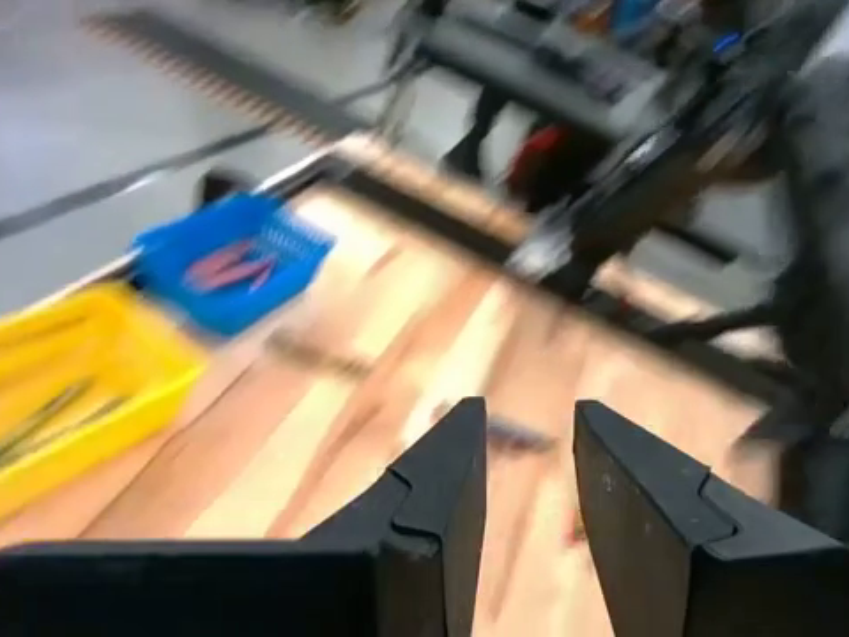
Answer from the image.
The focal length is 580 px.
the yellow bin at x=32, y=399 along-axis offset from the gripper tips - 26 cm
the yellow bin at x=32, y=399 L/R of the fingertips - Left
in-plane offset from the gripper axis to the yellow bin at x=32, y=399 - 33 cm left, then 13 cm down
